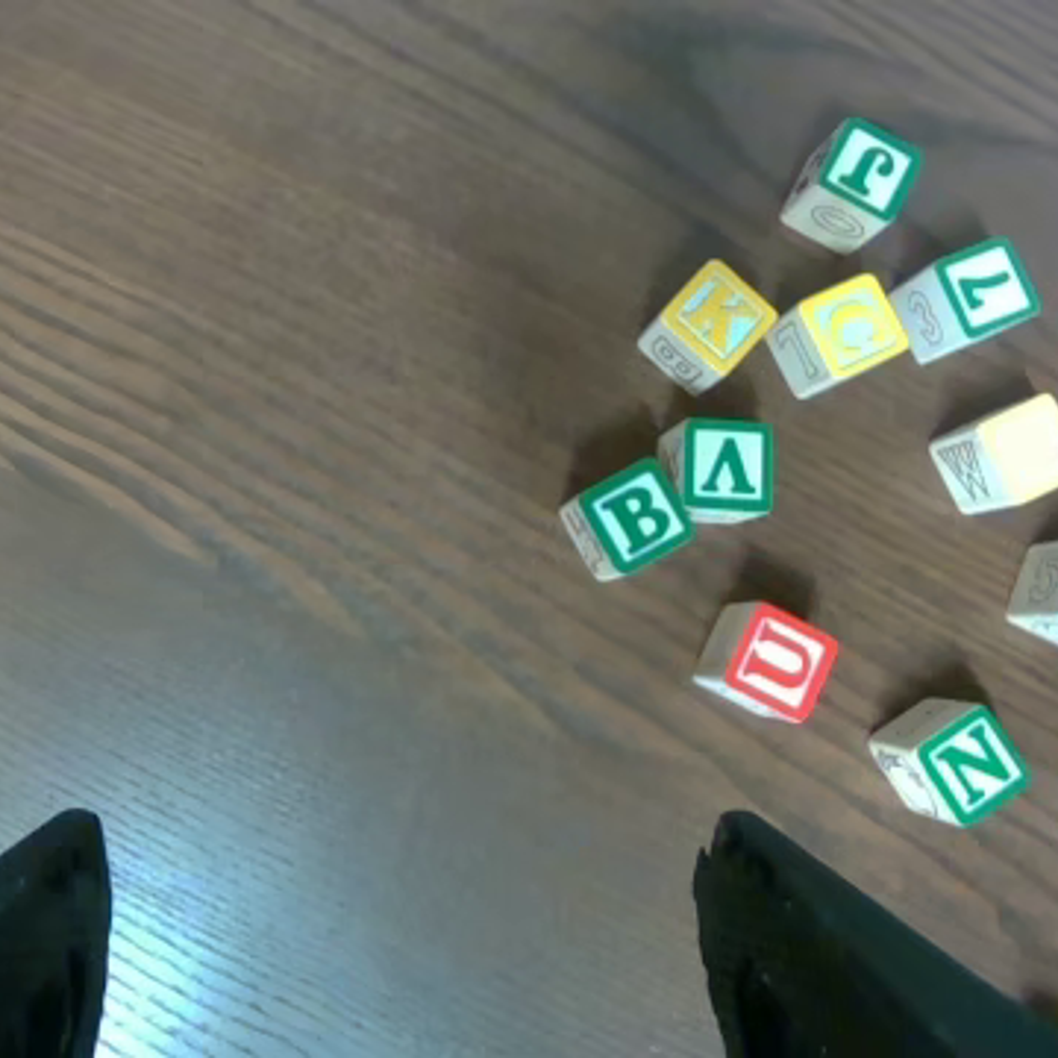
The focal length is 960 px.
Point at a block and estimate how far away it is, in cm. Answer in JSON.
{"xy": [1009, 456], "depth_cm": 31.8}
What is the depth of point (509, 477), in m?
0.34
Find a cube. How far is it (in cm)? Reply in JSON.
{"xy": [941, 750], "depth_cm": 30.6}
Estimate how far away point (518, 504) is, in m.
0.34
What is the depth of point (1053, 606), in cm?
31.9
